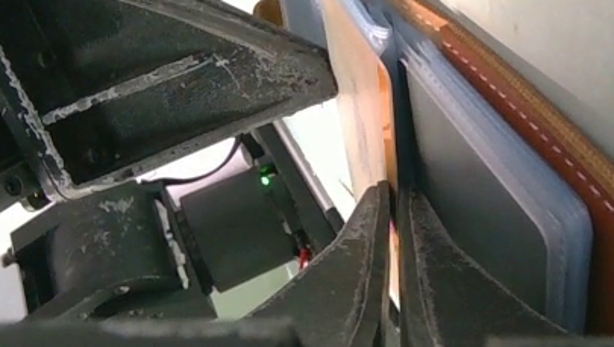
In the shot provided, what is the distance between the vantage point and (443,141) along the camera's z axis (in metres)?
0.12

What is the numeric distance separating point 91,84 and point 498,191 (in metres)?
0.13

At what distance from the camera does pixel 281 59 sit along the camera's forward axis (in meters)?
0.18

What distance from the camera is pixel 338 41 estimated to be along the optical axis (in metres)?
0.16

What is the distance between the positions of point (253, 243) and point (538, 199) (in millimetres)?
306

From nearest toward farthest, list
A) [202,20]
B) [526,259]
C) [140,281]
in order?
[526,259], [202,20], [140,281]

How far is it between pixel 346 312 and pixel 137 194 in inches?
12.79

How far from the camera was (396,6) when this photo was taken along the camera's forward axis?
129 mm

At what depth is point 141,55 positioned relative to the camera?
0.19 m

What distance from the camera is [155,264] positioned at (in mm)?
359

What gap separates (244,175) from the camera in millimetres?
402

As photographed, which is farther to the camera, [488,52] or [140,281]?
[140,281]

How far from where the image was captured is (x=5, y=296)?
14.62 inches

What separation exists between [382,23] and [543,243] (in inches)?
2.48

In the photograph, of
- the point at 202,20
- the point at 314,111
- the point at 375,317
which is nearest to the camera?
the point at 375,317

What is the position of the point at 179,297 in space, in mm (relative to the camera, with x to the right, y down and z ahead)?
(-66, 65, 367)

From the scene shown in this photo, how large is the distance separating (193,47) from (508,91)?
107 mm

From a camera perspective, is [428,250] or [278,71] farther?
[278,71]

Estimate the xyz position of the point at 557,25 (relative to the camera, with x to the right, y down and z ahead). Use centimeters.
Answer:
(3.2, -1.9, 8.0)

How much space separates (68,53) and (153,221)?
201 millimetres

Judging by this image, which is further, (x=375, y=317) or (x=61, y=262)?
(x=61, y=262)

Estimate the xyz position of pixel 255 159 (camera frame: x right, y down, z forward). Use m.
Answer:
(-0.031, -0.009, 0.419)

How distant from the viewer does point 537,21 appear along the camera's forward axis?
8.4 centimetres
